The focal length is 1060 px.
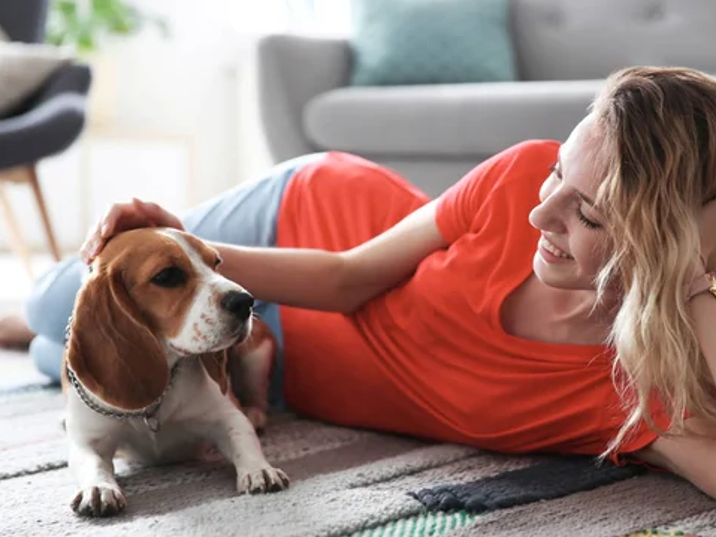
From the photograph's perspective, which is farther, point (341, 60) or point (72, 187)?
point (72, 187)

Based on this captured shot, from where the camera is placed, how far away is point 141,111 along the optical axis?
554 centimetres

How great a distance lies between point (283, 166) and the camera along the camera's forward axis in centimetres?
206

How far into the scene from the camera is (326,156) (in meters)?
2.03

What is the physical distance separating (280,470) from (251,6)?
447 centimetres

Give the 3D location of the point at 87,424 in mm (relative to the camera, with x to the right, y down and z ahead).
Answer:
(-373, 214, 1458)

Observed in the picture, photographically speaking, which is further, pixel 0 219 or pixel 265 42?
pixel 0 219

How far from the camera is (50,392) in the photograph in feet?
6.91

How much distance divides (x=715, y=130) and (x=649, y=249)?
0.17 meters

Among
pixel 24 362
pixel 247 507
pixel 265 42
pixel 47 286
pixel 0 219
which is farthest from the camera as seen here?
pixel 0 219

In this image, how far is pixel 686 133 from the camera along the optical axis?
1.25 m

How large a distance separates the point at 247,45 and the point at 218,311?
14.2ft

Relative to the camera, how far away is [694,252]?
4.12ft

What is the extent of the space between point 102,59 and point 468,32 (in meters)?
2.28

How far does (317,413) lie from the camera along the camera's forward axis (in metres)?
1.85

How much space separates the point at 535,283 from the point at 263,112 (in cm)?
223

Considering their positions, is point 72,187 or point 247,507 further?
point 72,187

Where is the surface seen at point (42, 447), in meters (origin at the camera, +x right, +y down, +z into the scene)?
(-0.50, 0.28, 1.67)

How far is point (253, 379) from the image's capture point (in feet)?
5.93

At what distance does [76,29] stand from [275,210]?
341 centimetres

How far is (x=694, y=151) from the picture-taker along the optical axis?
4.11 ft

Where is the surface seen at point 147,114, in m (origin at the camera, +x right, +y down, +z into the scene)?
(-1.10, -0.81, 5.55)

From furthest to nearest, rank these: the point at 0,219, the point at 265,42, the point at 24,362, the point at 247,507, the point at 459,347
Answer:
the point at 0,219
the point at 265,42
the point at 24,362
the point at 459,347
the point at 247,507
